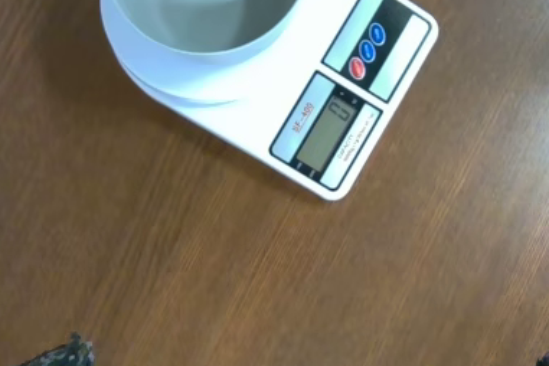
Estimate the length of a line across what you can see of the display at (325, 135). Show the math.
True size: about 5.1 cm
Edges: (308, 164), (345, 102)
Size in the image = sqrt((345 - 308)^2 + (164 - 102)^2) = 72 px
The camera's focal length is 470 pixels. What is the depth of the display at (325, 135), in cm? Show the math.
Distance from the camera = focal length * true size / size in the image = 470 * 5.1 / 72 = 33.3 cm
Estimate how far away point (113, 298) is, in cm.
33.7
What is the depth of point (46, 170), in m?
0.34
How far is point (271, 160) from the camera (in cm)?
32.3
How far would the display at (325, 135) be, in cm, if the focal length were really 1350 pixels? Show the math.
Distance from the camera = focal length * true size / size in the image = 1350 * 5.1 / 72 = 95.6 cm
